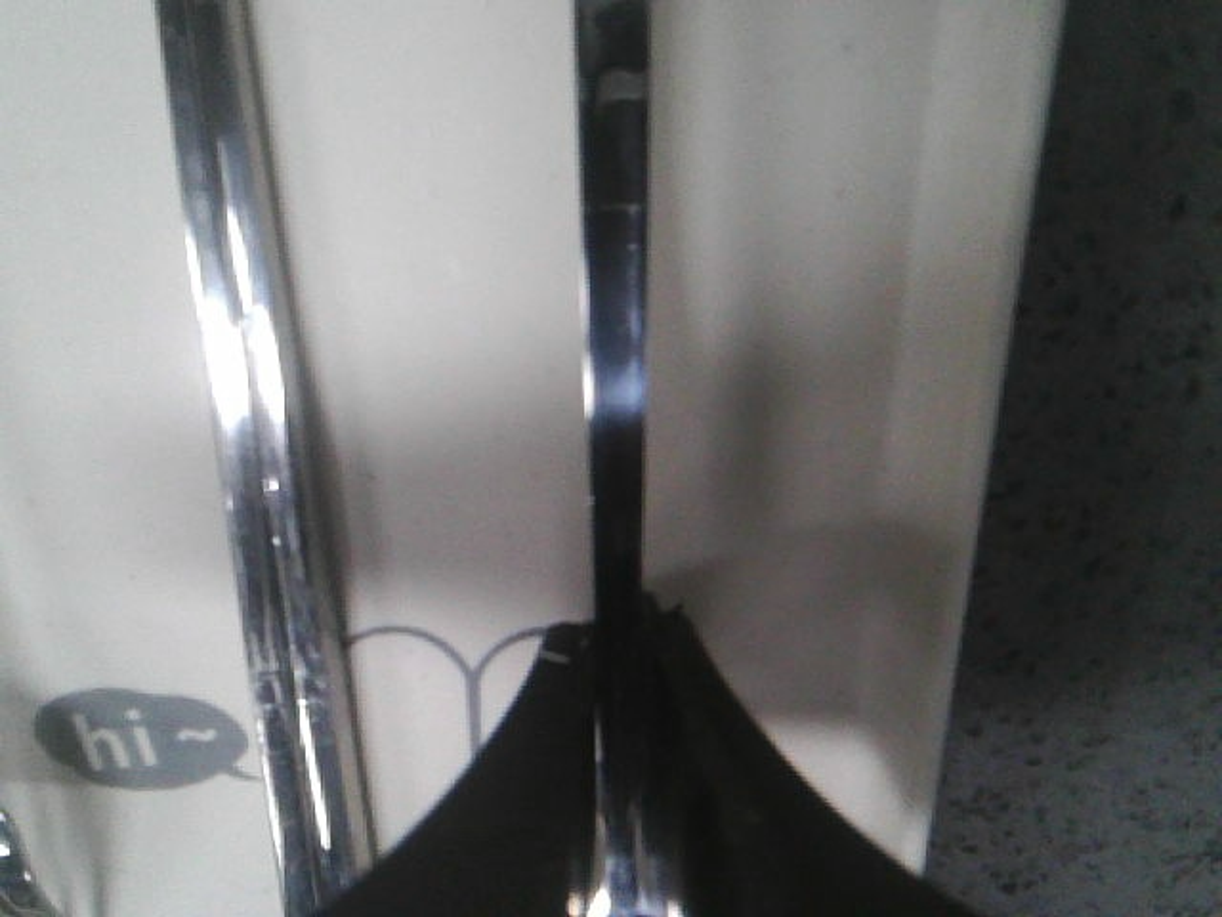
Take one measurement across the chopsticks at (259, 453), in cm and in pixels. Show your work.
Physical size ≈ 1.2 cm
Edge pixels: (220, 460), (310, 446)
Size in pixels = sqrt((310 - 220)^2 + (460 - 446)^2) = 91 px
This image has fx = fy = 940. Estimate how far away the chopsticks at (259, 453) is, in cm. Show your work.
Depth = focal length * physical size / size in pixels = 940 * 1.2 / 91 = 12.4 cm
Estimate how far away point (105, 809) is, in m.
0.146
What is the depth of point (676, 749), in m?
0.083
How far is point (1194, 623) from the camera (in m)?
0.127
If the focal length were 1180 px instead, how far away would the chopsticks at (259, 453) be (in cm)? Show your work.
Depth = focal length * physical size / size in pixels = 1180 * 1.2 / 91 = 15.6 cm
